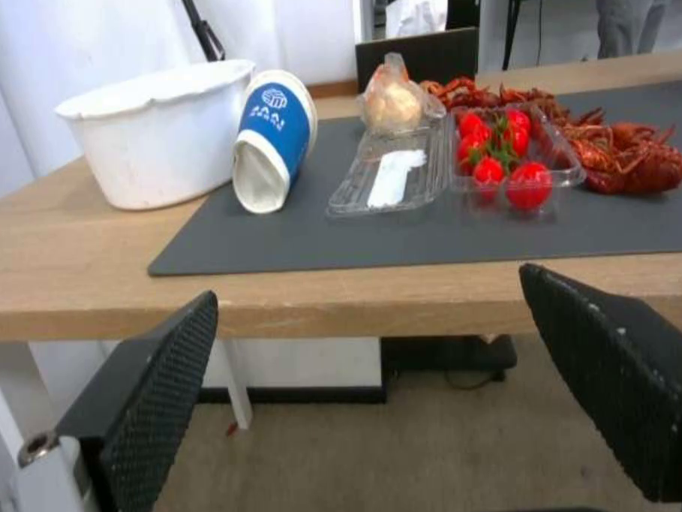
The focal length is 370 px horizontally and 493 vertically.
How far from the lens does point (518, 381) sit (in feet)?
3.736

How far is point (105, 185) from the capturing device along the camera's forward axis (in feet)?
1.411

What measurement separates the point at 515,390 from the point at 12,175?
1421 millimetres

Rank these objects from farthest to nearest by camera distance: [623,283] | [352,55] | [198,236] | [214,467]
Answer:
[214,467]
[352,55]
[198,236]
[623,283]

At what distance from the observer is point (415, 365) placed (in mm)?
1218

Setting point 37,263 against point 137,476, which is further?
point 37,263

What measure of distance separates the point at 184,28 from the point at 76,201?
480 mm

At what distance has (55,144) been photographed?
3.266 ft

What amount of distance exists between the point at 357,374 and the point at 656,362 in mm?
1070

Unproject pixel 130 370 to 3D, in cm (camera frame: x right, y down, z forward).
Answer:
(-4.7, 1.9, 8.1)

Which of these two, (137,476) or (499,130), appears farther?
(499,130)

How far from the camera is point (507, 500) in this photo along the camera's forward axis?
898 mm

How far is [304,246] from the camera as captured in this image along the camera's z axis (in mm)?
316

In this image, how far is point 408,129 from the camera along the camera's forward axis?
0.480 m

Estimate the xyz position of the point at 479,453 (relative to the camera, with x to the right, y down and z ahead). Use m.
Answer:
(0.373, 0.397, 0.986)

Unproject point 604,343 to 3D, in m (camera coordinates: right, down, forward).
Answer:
(0.061, 0.015, 0.085)

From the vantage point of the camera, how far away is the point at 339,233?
1.065 feet

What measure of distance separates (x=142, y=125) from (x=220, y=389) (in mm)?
911

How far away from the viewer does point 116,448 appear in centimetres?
6.8

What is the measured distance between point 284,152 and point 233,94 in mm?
102

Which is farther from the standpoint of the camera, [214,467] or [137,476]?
[214,467]

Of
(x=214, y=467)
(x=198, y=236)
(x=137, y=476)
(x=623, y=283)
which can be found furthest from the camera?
(x=214, y=467)

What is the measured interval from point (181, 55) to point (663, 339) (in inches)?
38.51
